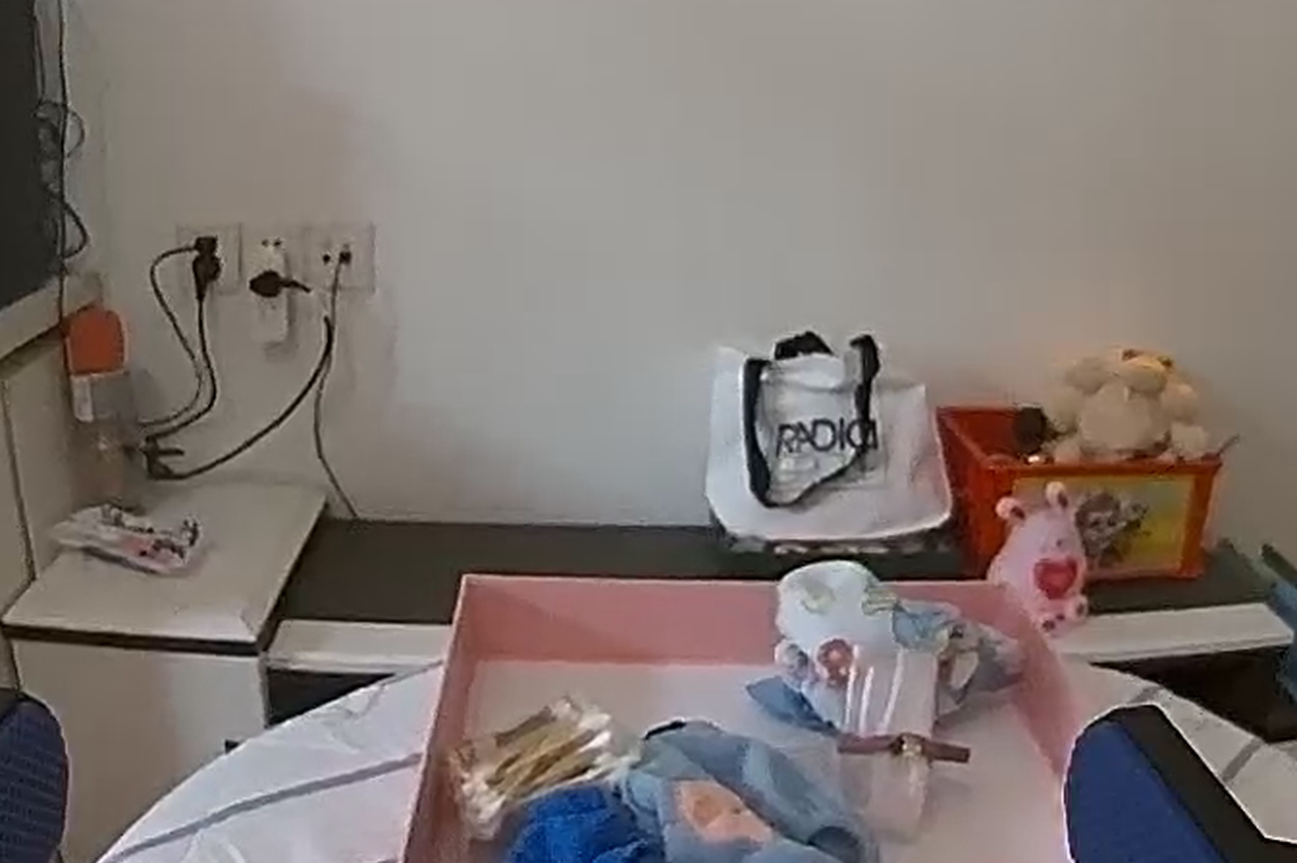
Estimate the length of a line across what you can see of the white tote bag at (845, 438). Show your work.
Physical span ~ 33.7 cm
Opposite edges: (710, 438), (937, 438)
Apparent span = 937 - 710 = 227 px
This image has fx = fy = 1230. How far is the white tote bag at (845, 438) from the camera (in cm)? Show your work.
Distance from the camera = focal length * physical span / apparent span = 1230 * 33.7 / 227 = 182.6 cm
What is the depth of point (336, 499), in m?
2.021
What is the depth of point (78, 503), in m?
1.858
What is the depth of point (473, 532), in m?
1.961
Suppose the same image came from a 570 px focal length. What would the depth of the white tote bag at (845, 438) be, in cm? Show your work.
Distance from the camera = focal length * physical span / apparent span = 570 * 33.7 / 227 = 84.6 cm
